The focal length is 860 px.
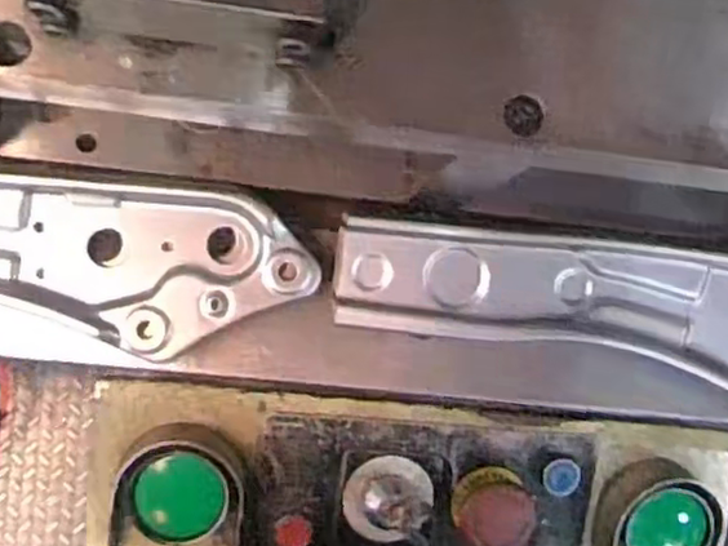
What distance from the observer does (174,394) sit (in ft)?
2.017

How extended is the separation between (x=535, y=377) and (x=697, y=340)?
0.117 meters

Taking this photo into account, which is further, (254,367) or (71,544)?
(71,544)

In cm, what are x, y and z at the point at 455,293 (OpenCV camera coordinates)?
(6.3, 1.4, 59.0)

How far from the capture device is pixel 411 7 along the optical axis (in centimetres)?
41.3

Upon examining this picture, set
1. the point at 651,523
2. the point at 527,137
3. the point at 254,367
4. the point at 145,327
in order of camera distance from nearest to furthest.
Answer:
the point at 527,137 < the point at 145,327 < the point at 254,367 < the point at 651,523

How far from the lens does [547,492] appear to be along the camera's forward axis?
0.650 meters

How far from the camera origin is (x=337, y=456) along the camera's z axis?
0.634m

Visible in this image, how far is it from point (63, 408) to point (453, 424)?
15.36 inches

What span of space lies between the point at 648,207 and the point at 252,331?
0.311 m

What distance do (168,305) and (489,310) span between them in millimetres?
218

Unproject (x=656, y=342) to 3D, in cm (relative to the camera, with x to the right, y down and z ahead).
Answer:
(20.8, 5.0, 60.6)

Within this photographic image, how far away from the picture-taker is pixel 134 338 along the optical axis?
55.4cm

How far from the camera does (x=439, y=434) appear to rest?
64.2 cm

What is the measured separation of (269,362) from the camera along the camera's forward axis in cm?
61.8

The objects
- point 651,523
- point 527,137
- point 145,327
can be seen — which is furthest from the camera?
point 651,523

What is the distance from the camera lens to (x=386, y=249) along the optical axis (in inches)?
22.96

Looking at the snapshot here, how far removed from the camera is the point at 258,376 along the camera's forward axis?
617 millimetres

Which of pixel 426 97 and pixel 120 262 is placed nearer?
pixel 426 97

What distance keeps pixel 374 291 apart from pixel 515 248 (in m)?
0.101

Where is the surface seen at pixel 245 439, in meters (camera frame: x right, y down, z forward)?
(-0.087, 0.122, 0.623)

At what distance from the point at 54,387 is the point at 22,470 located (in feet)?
0.263

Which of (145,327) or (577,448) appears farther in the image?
(577,448)
